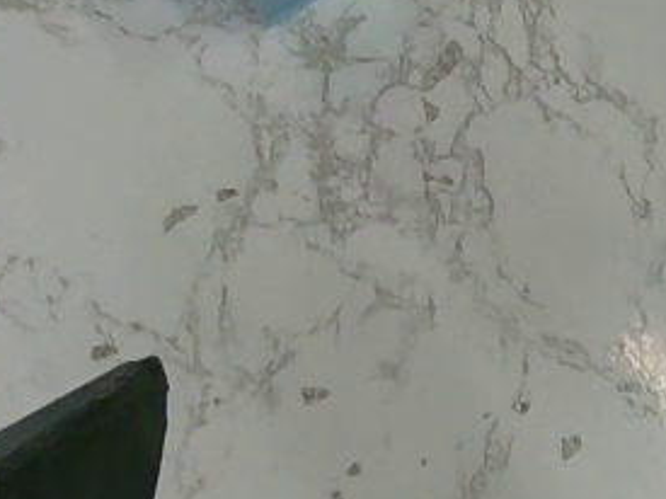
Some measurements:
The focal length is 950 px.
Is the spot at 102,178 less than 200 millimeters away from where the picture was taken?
nope
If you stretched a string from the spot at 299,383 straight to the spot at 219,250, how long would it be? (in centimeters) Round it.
around 6 centimeters
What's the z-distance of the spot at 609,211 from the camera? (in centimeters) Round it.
around 39 centimeters
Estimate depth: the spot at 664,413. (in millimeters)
around 371 millimeters
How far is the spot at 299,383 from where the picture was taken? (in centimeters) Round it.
around 38 centimeters
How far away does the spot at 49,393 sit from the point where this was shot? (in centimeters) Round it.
around 39 centimeters
